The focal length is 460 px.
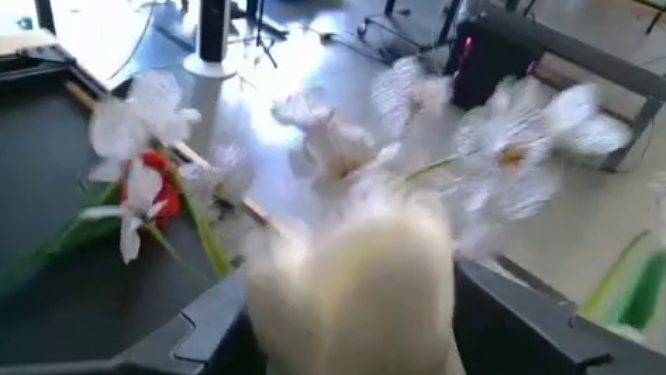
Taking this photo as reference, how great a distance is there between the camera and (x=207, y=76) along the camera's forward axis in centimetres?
257.6

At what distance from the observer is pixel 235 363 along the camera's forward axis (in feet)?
0.23

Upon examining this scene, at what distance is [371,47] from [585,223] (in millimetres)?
2014

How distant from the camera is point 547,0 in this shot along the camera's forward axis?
9.123ft

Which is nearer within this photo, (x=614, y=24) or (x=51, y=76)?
(x=51, y=76)

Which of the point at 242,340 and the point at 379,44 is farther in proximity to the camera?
the point at 379,44

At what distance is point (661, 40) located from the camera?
250.2 cm

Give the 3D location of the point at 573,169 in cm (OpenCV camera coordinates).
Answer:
(136.1, -9.9, 257.4)

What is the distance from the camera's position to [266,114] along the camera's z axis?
2385 millimetres

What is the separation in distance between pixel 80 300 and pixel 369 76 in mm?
2839

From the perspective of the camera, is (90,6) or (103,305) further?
(90,6)

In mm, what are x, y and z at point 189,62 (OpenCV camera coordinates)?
(-823, -714, 2650)

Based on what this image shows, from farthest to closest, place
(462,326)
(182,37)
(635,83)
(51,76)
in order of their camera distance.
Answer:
(182,37) > (635,83) > (51,76) > (462,326)

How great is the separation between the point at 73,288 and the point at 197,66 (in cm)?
240.8

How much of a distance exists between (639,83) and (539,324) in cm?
287.4

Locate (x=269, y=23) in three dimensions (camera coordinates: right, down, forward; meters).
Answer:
(-0.465, -1.206, 3.407)

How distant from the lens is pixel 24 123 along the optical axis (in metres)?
0.59

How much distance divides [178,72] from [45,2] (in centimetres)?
77.9

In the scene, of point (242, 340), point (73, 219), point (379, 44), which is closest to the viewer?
point (242, 340)

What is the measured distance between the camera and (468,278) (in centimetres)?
9.4

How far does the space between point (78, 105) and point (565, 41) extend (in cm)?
263.4

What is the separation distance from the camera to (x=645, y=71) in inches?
93.84

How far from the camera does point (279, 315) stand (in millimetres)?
82
